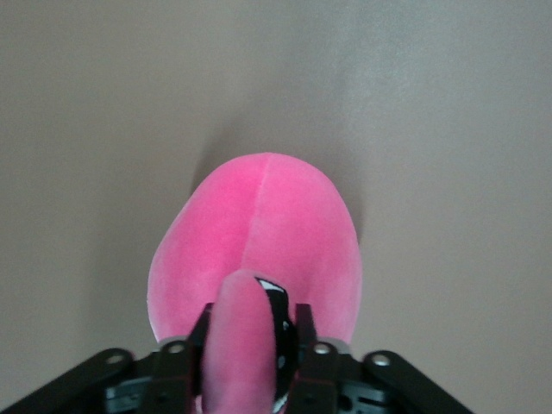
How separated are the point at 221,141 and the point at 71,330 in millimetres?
225

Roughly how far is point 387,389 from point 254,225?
0.292 ft

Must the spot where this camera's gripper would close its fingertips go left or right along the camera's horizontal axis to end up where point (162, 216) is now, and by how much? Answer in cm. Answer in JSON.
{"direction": "left", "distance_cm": 8.2}

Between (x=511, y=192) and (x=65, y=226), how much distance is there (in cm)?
34.3

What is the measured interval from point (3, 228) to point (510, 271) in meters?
0.408

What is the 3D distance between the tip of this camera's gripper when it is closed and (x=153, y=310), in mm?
54

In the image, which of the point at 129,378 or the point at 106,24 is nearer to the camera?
the point at 129,378

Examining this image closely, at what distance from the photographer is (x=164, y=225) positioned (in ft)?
0.872

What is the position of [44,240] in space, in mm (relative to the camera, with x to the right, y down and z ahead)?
(-201, 25, 284)

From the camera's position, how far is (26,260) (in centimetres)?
29.1

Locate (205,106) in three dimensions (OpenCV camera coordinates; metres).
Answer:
(-0.053, -0.075, 0.241)

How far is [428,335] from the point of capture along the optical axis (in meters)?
0.257

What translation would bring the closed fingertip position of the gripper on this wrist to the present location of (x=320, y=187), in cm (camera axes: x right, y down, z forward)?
(3.4, -7.5, 2.5)

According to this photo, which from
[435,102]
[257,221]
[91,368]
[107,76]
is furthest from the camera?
[107,76]

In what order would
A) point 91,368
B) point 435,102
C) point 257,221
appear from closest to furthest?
point 91,368 → point 257,221 → point 435,102

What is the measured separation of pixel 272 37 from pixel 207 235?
0.482 feet

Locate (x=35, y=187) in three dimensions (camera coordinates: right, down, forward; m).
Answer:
(-0.201, -0.019, 0.274)

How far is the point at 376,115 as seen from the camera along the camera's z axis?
0.746 feet

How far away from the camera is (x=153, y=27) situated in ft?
0.767

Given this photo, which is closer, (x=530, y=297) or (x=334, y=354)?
(x=334, y=354)

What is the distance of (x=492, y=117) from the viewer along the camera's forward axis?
0.218 meters

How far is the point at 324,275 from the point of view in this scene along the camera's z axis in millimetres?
162

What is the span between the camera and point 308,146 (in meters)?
0.238

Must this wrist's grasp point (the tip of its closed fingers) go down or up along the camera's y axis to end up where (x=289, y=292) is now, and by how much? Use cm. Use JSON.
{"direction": "up", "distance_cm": 2.5}

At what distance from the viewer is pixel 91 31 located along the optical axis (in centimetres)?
24.0

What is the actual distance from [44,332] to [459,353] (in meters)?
0.360

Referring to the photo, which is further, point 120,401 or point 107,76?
point 107,76
